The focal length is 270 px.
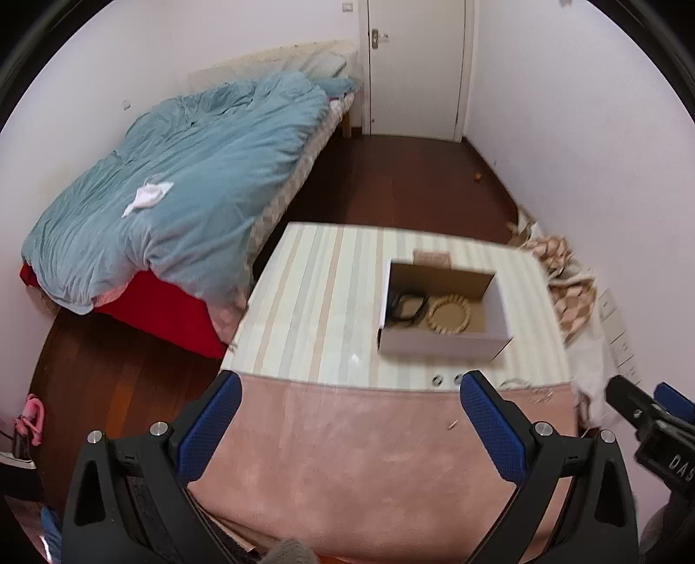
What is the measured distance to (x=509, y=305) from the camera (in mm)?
416

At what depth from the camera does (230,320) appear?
0.522 metres

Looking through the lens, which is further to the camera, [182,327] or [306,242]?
[182,327]

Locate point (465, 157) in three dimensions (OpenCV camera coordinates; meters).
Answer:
(0.959, -1.131, 1.838)

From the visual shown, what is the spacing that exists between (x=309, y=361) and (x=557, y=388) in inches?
15.67

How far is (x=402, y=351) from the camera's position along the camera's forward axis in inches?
14.30

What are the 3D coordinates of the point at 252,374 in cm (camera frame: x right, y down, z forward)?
(-14.1, 11.6, 35.8)

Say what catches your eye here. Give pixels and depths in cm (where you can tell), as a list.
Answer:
- wooden bead bracelet [448, 315]
- table [313, 300]: 43.9 cm
- cardboard box [443, 343]: 32.9 cm
- pink cloth [348, 456]: 28.8 cm
- black bracelet [408, 307]

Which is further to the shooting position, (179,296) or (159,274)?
(179,296)

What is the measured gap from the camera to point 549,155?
85.9 cm

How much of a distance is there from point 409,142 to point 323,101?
1206 millimetres

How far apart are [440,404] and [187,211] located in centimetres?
51.2

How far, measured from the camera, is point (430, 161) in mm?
1749

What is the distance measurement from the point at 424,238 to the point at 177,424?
530 millimetres

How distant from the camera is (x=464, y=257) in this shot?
1.610 ft

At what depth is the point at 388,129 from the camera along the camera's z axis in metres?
2.074

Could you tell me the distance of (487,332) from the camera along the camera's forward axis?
38.0 centimetres

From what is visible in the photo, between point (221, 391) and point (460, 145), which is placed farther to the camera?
point (460, 145)
